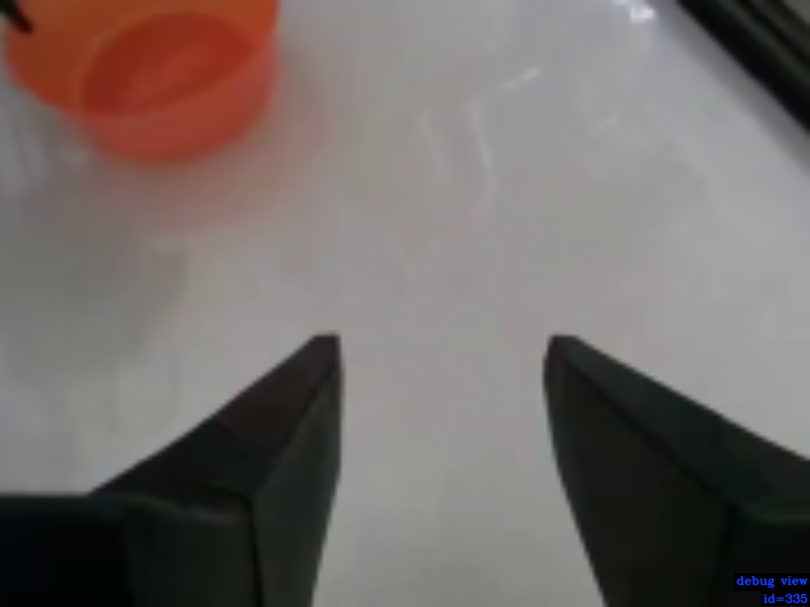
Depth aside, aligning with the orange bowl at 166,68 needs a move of 11.7 cm to the left and 2.7 cm up.
